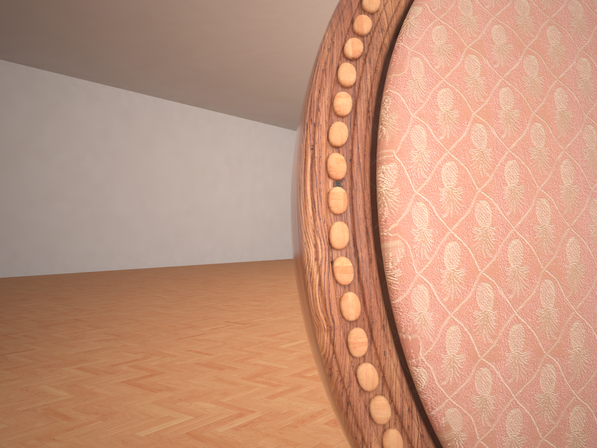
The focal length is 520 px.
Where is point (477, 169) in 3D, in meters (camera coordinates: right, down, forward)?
(0.07, -0.02, 0.21)

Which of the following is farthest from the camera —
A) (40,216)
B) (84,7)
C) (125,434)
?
(40,216)

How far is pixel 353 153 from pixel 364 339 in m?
0.08

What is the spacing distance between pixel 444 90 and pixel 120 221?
1186 centimetres

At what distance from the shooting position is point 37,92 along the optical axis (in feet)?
32.8

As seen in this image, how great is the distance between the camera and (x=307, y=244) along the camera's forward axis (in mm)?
209

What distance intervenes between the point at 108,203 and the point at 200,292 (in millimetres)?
5507

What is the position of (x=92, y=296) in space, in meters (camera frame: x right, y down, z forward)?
(-2.52, 0.81, 6.32)

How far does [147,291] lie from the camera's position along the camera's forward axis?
267 inches

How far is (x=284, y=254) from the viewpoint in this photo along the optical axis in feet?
51.7

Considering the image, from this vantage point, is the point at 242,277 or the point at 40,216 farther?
the point at 40,216

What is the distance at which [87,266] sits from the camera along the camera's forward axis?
10.8 meters

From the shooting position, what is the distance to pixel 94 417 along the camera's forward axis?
208 cm

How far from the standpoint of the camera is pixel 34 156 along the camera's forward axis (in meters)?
9.95

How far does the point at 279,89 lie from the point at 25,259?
248 inches

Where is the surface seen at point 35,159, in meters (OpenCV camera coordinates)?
(-5.07, -1.36, 9.97)

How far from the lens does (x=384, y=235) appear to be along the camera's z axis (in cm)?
21

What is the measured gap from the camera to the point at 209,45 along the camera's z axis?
8872 millimetres

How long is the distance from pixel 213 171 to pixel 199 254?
7.27 feet

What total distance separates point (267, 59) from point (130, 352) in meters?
7.49

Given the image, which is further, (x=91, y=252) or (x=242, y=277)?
(x=91, y=252)

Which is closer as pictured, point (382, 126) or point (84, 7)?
point (382, 126)

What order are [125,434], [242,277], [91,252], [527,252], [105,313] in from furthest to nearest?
[91,252]
[242,277]
[105,313]
[125,434]
[527,252]
